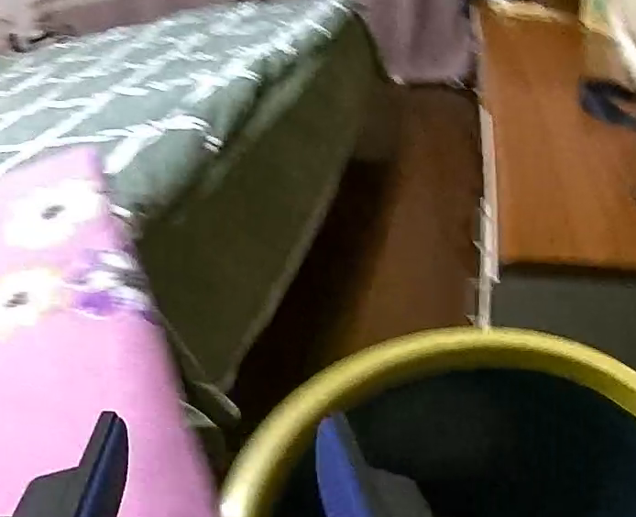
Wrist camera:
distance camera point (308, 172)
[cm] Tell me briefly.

Point (308, 172) has a depth from the camera of 131.3 cm.

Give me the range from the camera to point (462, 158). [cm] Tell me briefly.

Looking through the camera, point (462, 158) is about 212.1 cm away.

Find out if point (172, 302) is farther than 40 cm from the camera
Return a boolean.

true

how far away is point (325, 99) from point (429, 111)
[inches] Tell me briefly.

The distance from point (429, 111) to point (325, 99) is 47.2 in.

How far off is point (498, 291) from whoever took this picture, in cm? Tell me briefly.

Point (498, 291) sits 57.3 cm from the camera.

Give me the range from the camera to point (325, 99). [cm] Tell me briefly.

From the lens, point (325, 99) is about 148.0 cm away.

